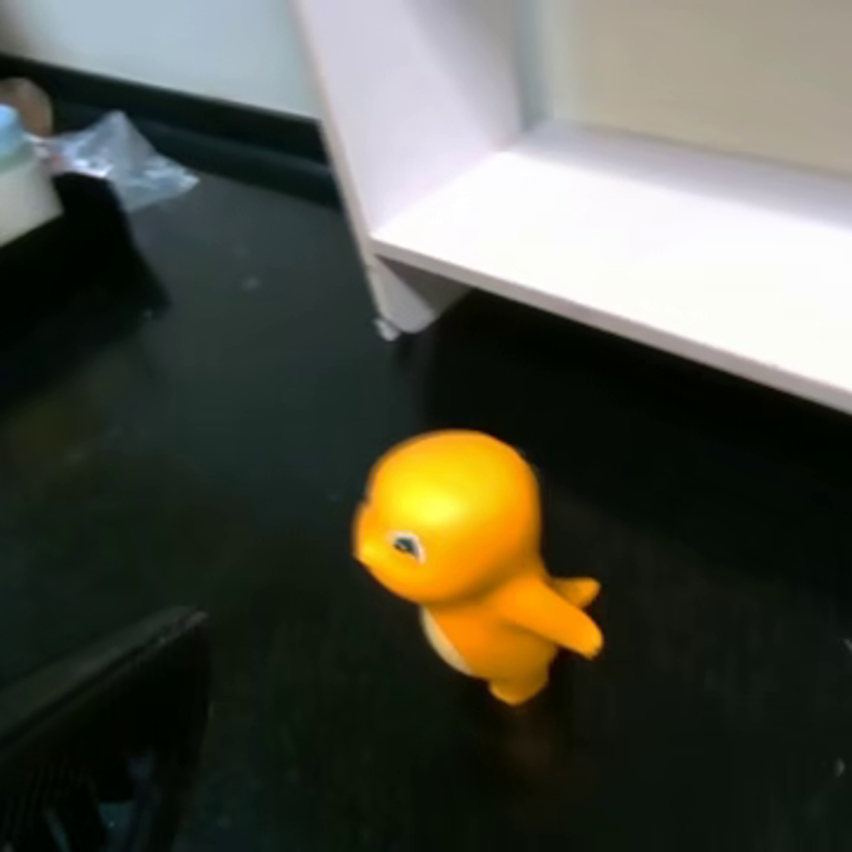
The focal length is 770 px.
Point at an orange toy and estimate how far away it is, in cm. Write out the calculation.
Position in the image: (446, 521)
Edges: (422, 611), (538, 514)
Size in the image = √((538 − 422)² + (611 − 514)²) = 151 px
Physical size ≈ 5.7 cm
Depth = focal length × physical size / size in the image = 770 × 5.7 / 151 = 29.1 cm
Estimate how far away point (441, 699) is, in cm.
35.8
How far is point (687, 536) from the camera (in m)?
0.413
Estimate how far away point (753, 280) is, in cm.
41.3
